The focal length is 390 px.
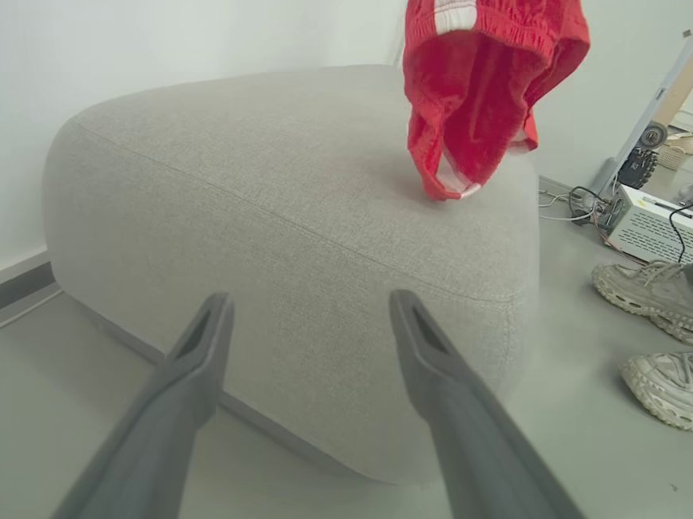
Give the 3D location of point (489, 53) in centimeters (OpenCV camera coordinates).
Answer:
(10.8, -15.6, 30.3)

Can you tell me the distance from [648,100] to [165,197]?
170.6cm

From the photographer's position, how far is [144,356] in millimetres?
559

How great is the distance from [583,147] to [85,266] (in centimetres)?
174.3

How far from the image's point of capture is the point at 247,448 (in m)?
0.493

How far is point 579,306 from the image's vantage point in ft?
3.304

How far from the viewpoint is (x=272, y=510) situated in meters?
0.441

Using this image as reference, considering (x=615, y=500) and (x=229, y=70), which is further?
(x=229, y=70)

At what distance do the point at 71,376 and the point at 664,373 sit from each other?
99.3cm

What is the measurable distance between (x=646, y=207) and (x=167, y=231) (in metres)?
1.416

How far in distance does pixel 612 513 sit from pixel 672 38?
4.978ft

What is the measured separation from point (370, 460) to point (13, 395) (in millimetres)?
458

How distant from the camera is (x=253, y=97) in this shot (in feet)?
1.659

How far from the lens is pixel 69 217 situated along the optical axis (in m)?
0.408

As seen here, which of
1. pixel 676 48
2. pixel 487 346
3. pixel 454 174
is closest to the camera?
pixel 487 346

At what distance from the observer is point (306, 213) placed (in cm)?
34.3

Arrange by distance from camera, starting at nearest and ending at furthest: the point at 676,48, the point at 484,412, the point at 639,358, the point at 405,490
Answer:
the point at 484,412 → the point at 405,490 → the point at 639,358 → the point at 676,48

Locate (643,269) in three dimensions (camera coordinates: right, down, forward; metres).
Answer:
(0.779, 0.027, 1.055)

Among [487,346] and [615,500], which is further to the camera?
[615,500]

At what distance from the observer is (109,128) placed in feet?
1.296

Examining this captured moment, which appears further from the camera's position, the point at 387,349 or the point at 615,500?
the point at 615,500

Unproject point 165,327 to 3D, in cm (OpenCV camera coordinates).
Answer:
(-20.1, 7.6, 41.6)

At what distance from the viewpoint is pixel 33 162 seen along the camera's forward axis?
1.723 feet
